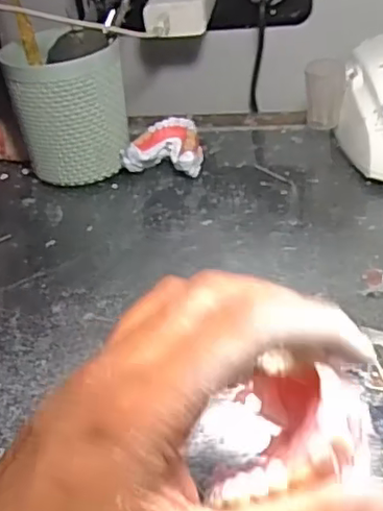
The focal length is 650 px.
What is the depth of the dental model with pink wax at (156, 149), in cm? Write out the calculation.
Edge pixels: (121, 152), (203, 152)
True size ≈ 7.1 cm
Size in the image = 203 - 121 = 82 px
Distance from the camera = focal length · true size / size in the image = 650 · 7.1 / 82 = 56.3 cm
